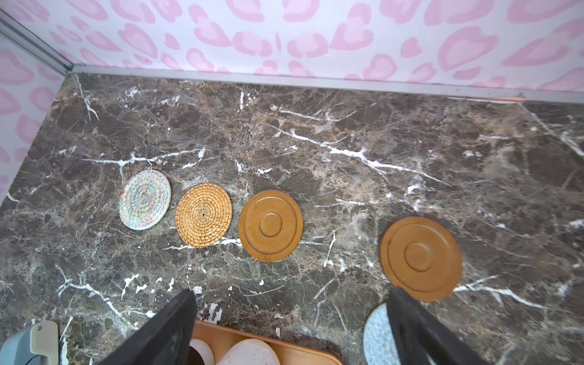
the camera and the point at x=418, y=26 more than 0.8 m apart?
nope
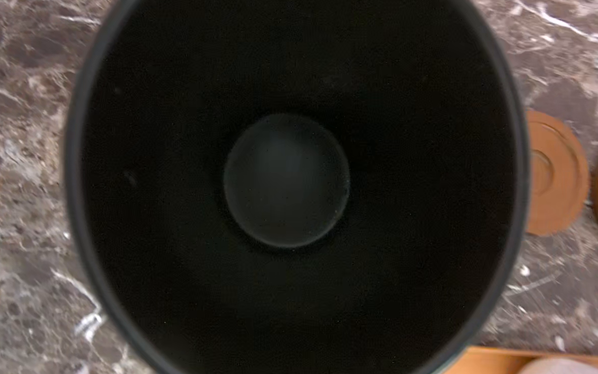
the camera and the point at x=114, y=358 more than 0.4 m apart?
nope
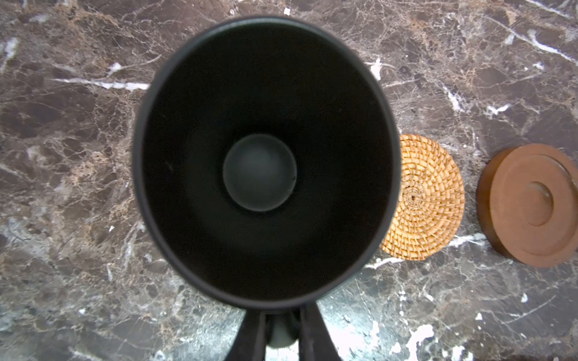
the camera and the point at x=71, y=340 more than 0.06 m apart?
yep
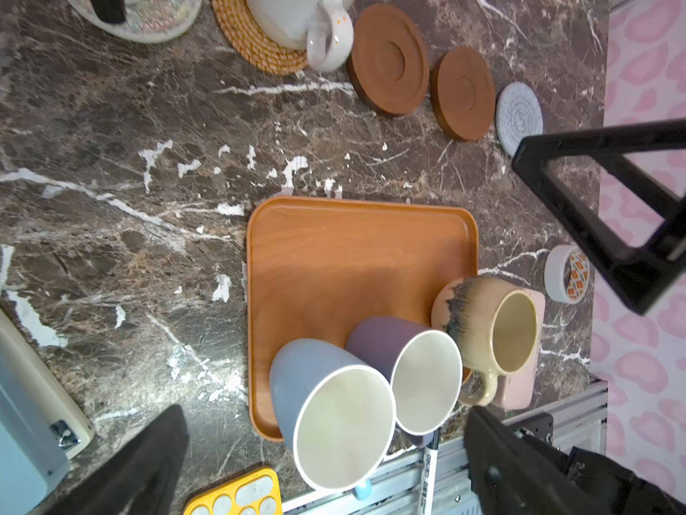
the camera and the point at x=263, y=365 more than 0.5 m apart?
nope
